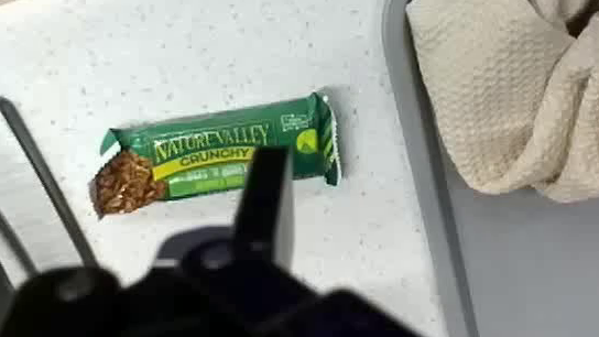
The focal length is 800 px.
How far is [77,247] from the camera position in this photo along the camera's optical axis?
47.2cm

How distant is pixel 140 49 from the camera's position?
0.43 m

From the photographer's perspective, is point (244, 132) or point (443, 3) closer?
point (443, 3)

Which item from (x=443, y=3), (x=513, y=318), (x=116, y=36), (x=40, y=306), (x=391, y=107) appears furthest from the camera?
(x=513, y=318)

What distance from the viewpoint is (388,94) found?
45.1 cm

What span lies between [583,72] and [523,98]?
0.04m

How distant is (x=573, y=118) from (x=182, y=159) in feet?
0.68

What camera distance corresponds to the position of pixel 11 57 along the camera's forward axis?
425 millimetres

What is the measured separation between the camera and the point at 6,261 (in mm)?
475

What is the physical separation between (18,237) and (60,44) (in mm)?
115

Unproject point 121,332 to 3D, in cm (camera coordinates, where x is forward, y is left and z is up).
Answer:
(11.0, 2.3, -2.1)

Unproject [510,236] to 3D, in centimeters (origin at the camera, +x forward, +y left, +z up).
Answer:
(49.3, -13.0, -4.1)

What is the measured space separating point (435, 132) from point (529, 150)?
0.06 m

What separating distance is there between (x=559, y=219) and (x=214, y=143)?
219 millimetres

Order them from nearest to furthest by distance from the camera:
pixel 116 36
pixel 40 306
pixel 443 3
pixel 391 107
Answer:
pixel 40 306 → pixel 443 3 → pixel 116 36 → pixel 391 107

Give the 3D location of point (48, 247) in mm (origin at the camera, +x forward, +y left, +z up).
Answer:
(471, 140, -43)

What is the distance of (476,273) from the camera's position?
1.644 ft

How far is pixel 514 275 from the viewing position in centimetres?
50.5

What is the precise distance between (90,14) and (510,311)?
1.022 feet

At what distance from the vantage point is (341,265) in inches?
19.40

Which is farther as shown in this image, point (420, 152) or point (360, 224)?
point (360, 224)

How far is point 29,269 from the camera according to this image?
18.79 inches

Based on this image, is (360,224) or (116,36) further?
(360,224)
